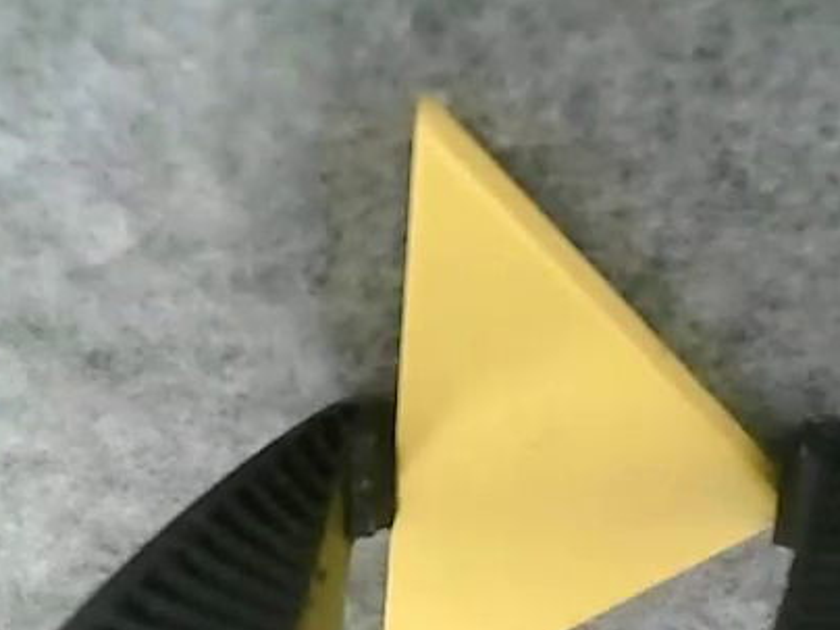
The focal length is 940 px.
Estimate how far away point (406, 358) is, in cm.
10.8
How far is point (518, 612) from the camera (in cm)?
13.0
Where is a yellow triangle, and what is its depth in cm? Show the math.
Location: (570, 470)
Opposite edges: (399, 409), (740, 429)
Size in the image = √((740 − 399)² + (429 − 409)²) = 342 px
Real size ≈ 4.1 cm
Distance = focal length × real size / size in the image = 940 × 4.1 / 342 = 11.3 cm
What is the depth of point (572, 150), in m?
0.10
